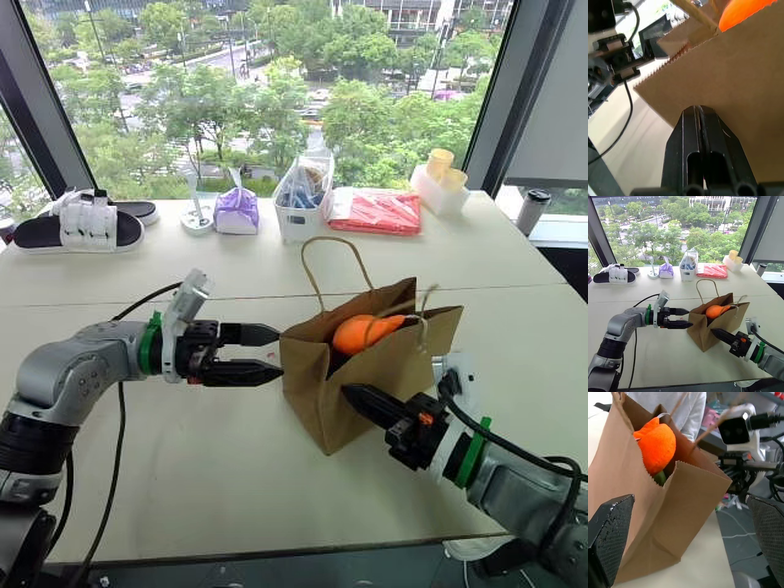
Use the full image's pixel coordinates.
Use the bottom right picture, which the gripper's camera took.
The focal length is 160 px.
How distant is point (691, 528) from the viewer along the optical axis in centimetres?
18.9

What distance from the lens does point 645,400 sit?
0.776 metres

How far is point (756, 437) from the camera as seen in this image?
0.232 meters

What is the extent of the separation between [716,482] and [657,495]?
0.061 meters

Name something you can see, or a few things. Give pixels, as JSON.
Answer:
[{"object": "green plush toy", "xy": [660, 477]}]

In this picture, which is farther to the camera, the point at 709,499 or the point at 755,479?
the point at 755,479

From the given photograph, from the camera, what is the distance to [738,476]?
0.237 meters

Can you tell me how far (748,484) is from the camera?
0.794 feet

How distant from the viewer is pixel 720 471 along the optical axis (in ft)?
0.558

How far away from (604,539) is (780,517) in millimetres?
74

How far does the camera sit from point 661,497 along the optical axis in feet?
0.390

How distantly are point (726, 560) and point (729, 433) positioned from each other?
20.7 cm

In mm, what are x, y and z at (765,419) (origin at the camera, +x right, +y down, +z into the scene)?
(98, -88, 206)

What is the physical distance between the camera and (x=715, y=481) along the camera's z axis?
0.151 meters

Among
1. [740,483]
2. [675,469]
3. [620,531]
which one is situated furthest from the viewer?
[740,483]

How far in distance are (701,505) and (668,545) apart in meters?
0.068

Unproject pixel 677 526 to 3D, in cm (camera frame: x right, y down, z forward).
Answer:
(-0.9, 3.9, 17.3)
